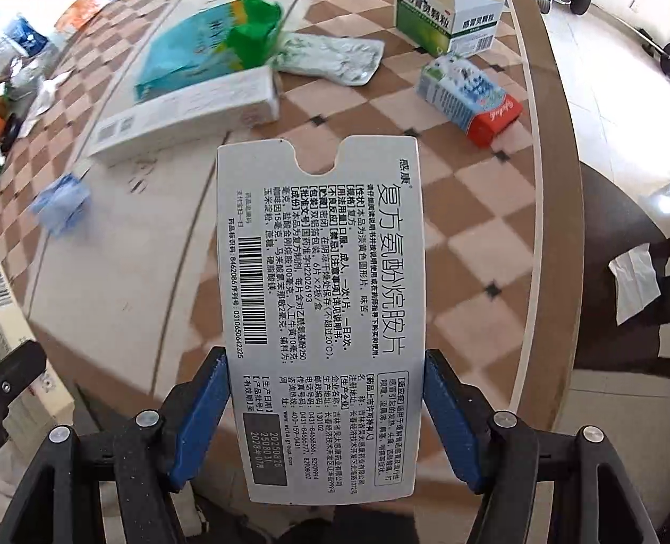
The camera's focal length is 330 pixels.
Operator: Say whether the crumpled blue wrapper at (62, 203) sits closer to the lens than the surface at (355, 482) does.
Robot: Nope.
